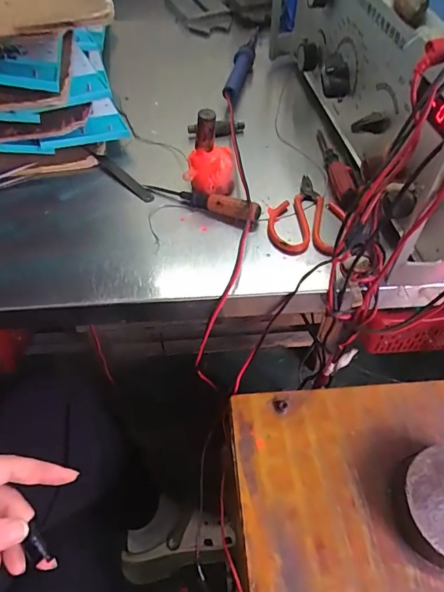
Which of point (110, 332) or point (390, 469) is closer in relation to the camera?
point (390, 469)

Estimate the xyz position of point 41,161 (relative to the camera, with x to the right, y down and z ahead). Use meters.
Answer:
(-0.196, -0.146, 0.470)

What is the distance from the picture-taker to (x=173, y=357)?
38.51 inches

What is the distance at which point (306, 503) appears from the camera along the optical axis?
0.387 meters

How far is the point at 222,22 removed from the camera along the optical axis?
734 mm

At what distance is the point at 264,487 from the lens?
0.399 metres

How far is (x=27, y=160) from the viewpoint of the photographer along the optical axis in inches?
18.32

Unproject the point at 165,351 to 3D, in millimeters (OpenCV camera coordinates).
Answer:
(-132, 131, 1020)

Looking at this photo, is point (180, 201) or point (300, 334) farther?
point (300, 334)

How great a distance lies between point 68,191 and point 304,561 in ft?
1.434

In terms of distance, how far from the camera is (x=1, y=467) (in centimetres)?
28.8

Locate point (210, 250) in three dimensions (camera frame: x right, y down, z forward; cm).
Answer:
(-1.3, -5.2, 49.3)

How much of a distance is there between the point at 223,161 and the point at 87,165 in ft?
0.521

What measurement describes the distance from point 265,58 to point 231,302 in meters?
0.440

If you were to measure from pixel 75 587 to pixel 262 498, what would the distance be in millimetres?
240

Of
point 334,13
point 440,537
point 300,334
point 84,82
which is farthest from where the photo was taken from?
point 300,334

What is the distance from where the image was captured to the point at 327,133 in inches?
21.18

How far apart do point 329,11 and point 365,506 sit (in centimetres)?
52.4

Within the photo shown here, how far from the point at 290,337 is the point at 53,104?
74.5 centimetres

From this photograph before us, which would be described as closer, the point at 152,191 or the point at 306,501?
the point at 306,501

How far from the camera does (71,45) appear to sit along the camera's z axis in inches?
17.31

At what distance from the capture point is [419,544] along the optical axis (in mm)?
370

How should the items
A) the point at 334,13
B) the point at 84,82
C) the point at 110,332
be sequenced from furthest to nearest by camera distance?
the point at 110,332
the point at 334,13
the point at 84,82
